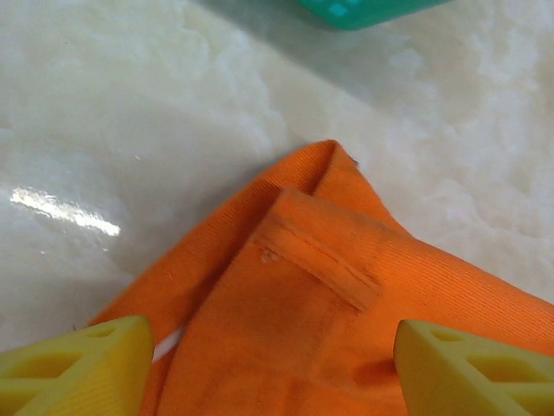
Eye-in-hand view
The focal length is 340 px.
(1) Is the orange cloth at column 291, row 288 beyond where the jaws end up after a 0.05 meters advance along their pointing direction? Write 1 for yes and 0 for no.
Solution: 0
